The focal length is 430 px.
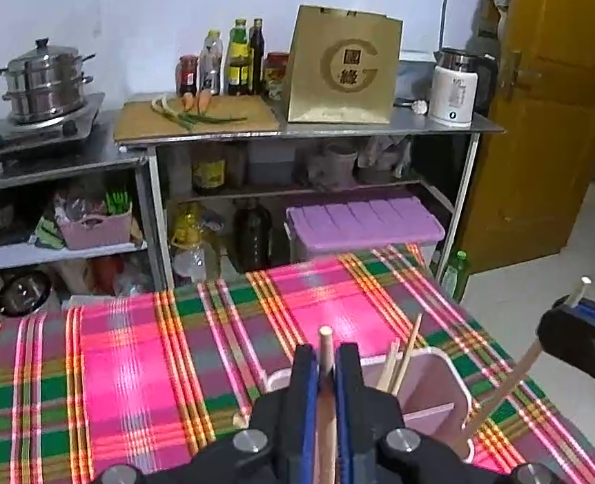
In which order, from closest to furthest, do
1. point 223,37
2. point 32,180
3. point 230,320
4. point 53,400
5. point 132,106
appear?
point 53,400 < point 230,320 < point 32,180 < point 132,106 < point 223,37

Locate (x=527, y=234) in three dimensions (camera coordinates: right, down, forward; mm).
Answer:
(1060, -37, 1758)

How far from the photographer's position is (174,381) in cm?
45.4

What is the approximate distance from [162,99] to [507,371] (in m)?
1.13

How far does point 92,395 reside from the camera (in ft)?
1.38

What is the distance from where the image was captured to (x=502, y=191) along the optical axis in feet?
5.04

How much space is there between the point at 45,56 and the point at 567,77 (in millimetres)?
1801

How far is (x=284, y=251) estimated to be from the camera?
1.65 m

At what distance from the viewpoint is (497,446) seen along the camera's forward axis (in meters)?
0.38

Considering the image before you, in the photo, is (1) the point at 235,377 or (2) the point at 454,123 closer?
(1) the point at 235,377

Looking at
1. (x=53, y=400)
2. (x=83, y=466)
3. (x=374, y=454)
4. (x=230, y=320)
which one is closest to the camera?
(x=374, y=454)

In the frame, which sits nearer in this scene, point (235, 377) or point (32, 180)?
point (235, 377)

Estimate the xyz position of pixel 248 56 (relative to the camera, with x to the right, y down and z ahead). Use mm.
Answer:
(-173, -623, 1335)

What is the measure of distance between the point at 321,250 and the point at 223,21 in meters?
0.85

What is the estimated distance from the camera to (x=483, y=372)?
0.47 meters

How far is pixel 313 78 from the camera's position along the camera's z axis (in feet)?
3.48

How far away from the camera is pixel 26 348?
0.46 meters

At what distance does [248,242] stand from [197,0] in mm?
921

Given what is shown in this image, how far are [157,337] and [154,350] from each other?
2.0cm

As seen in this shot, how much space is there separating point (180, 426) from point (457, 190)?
127.8 centimetres

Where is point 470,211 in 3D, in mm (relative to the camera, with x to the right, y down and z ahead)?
(659, -118, 1529)

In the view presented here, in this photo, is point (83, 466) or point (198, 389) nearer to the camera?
point (83, 466)

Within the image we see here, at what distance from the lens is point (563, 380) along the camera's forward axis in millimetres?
1265
